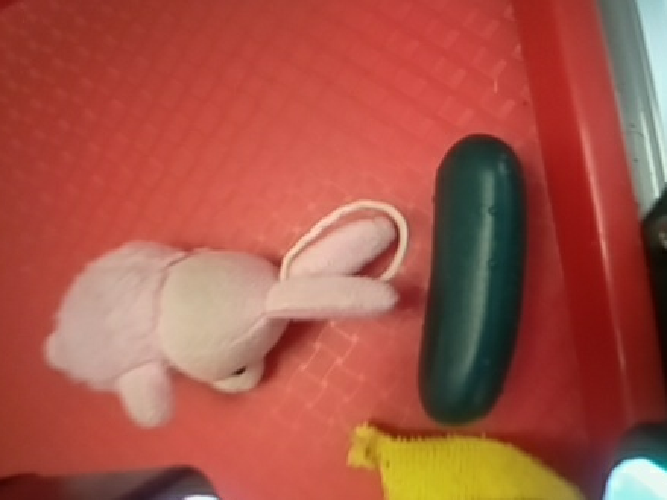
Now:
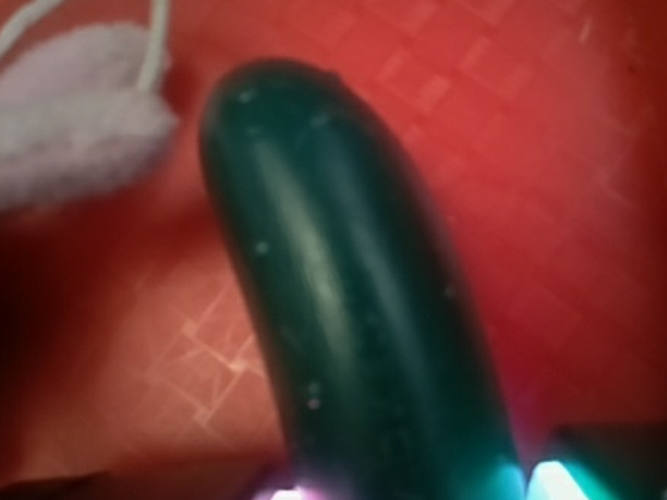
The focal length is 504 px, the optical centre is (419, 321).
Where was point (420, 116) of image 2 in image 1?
[419, 140]
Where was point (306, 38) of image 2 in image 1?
[364, 105]
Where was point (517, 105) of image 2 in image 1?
[466, 131]
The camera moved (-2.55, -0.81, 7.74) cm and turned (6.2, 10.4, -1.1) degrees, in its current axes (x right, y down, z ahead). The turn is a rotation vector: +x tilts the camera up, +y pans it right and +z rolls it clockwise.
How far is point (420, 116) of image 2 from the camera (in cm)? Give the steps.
In image 1: (419, 140)
Lens distortion: small
Corrected for the turn = (419, 140) rotated by (-6.2, -10.4, 1.1) degrees = (331, 196)
Disparity in x = 331 - 420 = -89 px
Pixels from centre = 331 - 419 = -88 px
Depth = (focal length × move right - pixels from centre × move ahead) / disparity = (504 × (-2.55) - (-88) × 7.74) / (-89) = (-1285.2 - (-681.12)) / (-89) = -604.08 / (-89) = 6.8 cm
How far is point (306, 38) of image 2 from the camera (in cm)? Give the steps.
In image 1: (364, 105)
Lens distortion: too large to triangulate
Depth ≈ 6.9 cm
